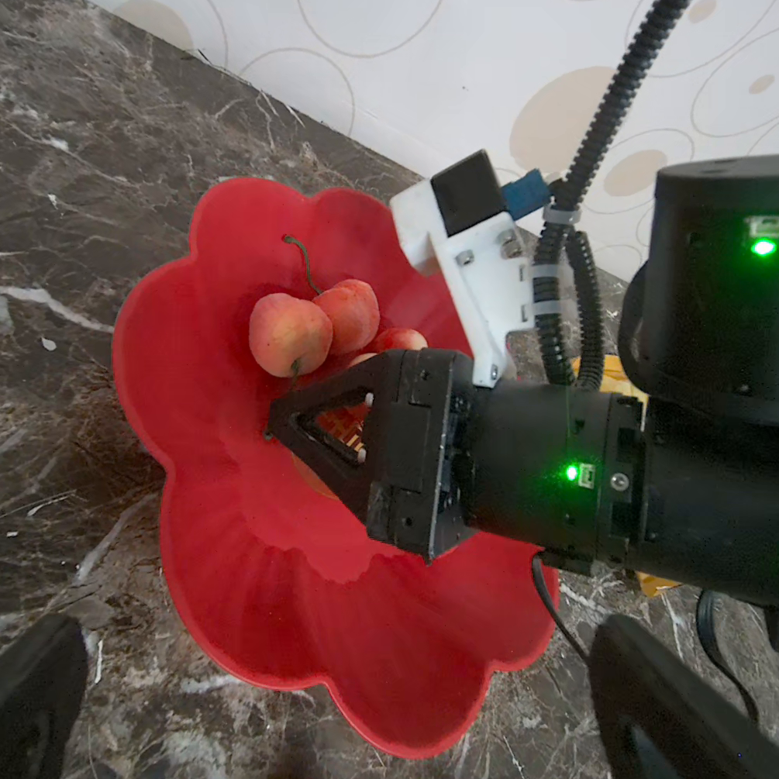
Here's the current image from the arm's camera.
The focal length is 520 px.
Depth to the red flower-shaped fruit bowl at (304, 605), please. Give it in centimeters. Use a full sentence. The red flower-shaped fruit bowl at (304, 605) is at a depth of 22.2 centimeters.
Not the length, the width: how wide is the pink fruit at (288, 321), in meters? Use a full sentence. The physical width of the pink fruit at (288, 321) comes out to 0.041 meters.
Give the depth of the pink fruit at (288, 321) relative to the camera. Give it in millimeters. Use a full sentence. The estimated depth of the pink fruit at (288, 321) from the camera is 252 millimeters.
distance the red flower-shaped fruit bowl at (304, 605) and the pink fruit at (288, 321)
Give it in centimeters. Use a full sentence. Going straight from the red flower-shaped fruit bowl at (304, 605) to the pink fruit at (288, 321) covers 11.9 centimeters.
